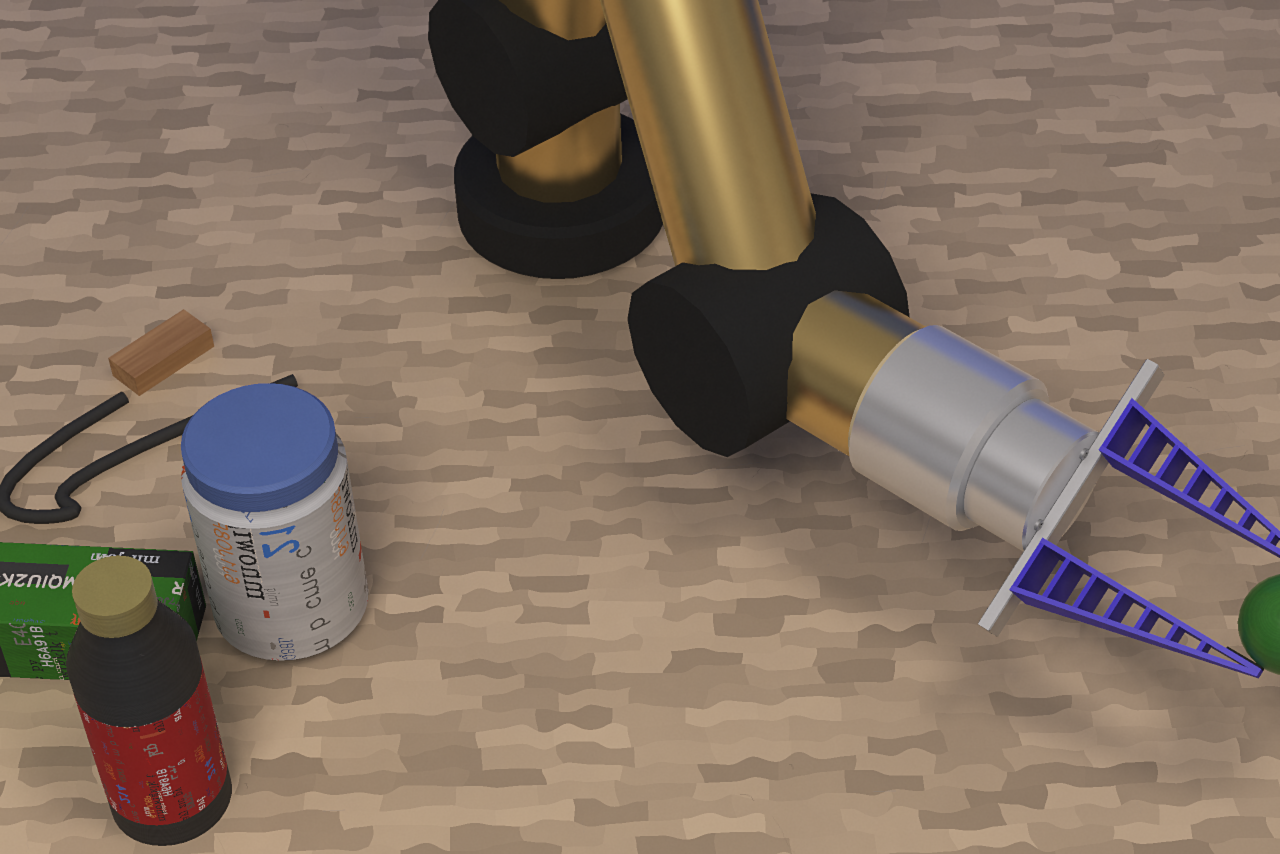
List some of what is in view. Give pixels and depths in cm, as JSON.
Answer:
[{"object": "block", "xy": [161, 352], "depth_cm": 116.1}, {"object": "jar", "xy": [274, 521], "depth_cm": 97.0}]

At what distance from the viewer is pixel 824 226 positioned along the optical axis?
3.320ft

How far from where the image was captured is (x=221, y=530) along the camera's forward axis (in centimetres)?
97.5

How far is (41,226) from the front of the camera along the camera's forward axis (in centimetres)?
124.9

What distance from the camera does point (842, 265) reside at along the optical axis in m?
1.002

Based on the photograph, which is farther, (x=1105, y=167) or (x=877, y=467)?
(x=1105, y=167)

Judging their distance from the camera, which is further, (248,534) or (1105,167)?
(1105,167)

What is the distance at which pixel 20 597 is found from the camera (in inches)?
40.03

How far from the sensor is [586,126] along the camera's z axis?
46.03 inches

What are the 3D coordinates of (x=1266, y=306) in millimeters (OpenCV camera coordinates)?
(315, -61, 1183)

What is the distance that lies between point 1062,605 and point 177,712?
351 millimetres

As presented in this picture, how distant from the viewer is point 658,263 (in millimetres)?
1217

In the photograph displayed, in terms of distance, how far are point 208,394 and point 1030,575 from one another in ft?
1.420

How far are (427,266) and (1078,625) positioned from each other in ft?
1.285

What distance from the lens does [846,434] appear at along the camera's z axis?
0.979 metres

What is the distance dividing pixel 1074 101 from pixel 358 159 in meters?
0.396

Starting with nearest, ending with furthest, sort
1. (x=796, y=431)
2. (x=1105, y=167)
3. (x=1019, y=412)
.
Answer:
(x=1019, y=412), (x=796, y=431), (x=1105, y=167)

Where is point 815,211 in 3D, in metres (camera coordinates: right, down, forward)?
(0.076, -0.093, 1.019)
